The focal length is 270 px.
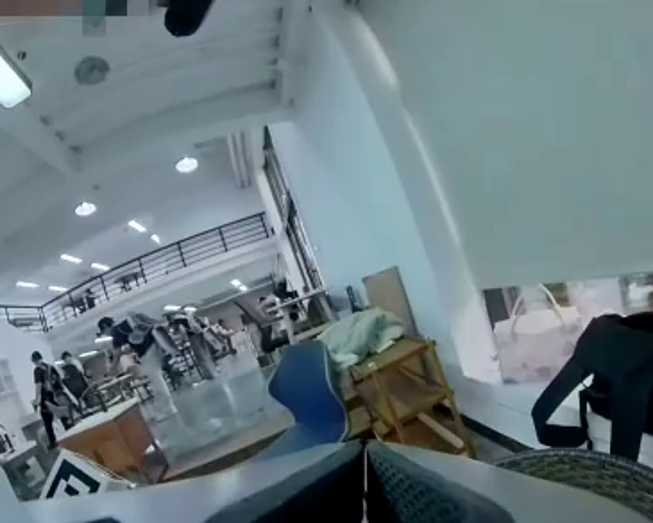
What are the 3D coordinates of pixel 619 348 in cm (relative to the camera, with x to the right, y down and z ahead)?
(60.0, 14.9, 34.6)

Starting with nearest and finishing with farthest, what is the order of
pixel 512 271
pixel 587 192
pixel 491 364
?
pixel 587 192
pixel 512 271
pixel 491 364

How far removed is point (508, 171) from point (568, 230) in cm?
29.8

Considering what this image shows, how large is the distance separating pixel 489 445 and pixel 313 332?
1610 mm

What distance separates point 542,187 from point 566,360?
590mm

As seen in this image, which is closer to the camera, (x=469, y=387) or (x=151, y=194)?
(x=469, y=387)

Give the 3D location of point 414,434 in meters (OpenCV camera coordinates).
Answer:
(0.466, 0.940, 1.235)

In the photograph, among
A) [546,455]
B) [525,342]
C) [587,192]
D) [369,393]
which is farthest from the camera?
[369,393]

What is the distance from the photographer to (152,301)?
6625 mm

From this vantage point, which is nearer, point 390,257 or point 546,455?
point 546,455

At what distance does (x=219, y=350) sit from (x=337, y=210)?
4.364 metres

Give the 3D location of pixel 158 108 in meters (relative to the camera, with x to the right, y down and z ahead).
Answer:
(-1.401, -1.302, 2.061)

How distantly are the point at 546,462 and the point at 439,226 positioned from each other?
3.500ft

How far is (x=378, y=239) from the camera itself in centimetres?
158.7

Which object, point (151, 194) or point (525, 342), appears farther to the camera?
point (151, 194)

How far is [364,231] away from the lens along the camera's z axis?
1.767m

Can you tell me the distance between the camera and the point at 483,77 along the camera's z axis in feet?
2.682

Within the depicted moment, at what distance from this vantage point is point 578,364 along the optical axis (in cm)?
42.6

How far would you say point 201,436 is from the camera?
1.958 metres

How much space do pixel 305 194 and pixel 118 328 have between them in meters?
2.651

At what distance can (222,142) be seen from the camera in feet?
20.619

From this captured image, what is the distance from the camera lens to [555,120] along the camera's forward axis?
24.48 inches

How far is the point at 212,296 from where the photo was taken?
6884mm
